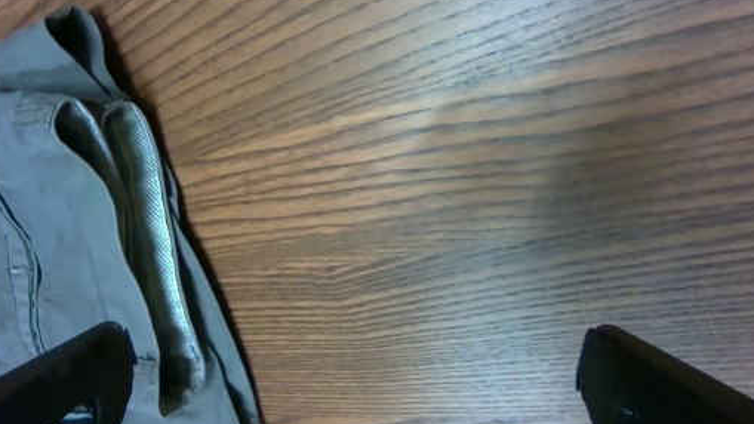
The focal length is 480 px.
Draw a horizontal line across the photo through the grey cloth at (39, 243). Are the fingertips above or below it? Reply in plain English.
The fingertips appear below the grey cloth at (39, 243) in the photo.
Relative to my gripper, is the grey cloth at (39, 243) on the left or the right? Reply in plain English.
Left!
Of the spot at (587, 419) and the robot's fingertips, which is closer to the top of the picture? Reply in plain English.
The robot's fingertips are nearer the top of the picture than the spot at (587, 419).
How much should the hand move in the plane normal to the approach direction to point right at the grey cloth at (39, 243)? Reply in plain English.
Move 20.4 centimetres left and 9.7 centimetres down.
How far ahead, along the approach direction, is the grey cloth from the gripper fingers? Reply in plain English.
18.6 centimetres forward.
